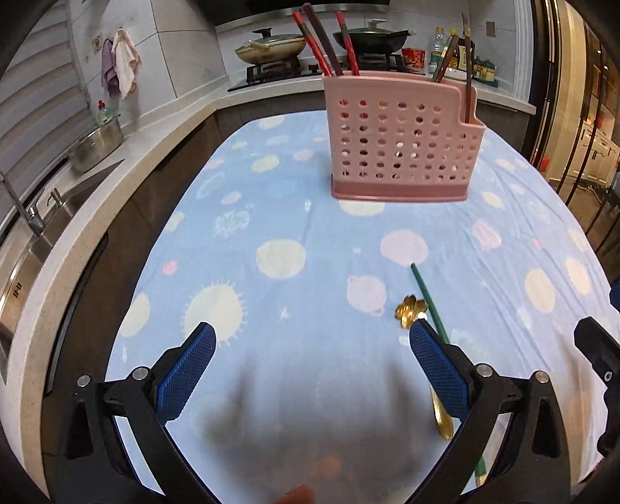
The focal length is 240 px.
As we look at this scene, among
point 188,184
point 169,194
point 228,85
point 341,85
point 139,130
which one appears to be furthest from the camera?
point 228,85

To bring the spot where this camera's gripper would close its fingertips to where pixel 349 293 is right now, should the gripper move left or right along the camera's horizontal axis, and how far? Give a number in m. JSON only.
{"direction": "right", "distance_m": 0.033}

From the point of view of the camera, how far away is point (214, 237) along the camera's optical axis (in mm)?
263

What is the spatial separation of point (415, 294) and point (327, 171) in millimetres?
213

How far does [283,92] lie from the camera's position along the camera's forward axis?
65.4 cm

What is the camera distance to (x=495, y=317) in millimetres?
159

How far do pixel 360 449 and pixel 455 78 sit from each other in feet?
3.702

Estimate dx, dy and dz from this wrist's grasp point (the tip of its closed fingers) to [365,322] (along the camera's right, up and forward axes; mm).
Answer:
(44, -21, 49)

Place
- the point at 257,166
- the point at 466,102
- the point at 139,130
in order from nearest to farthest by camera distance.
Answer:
the point at 466,102 < the point at 257,166 < the point at 139,130

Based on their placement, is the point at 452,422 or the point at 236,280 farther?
the point at 236,280

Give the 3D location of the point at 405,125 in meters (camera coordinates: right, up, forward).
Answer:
(0.094, 0.125, 0.200)

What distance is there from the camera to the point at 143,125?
0.682 metres

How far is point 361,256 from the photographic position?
0.223 m

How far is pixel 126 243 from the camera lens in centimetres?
35.7

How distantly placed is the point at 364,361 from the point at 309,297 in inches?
2.79

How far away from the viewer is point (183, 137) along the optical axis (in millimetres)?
516

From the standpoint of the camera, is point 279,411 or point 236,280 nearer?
point 279,411

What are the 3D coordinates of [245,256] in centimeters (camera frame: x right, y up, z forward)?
(-6.7, -0.5, 23.9)

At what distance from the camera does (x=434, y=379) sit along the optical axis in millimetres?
81

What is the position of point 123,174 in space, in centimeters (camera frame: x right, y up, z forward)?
(-37.1, 15.3, 34.5)

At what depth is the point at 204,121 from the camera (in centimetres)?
63.2

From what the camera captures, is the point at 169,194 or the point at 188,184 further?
the point at 188,184

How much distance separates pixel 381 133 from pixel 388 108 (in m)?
0.029

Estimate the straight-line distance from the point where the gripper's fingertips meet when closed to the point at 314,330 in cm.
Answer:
5.8

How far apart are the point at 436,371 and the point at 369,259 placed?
14.6 cm

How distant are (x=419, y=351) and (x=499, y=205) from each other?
0.912 feet

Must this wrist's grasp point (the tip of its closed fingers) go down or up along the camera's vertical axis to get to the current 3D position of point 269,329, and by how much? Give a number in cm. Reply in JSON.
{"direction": "down", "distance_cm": 2.9}
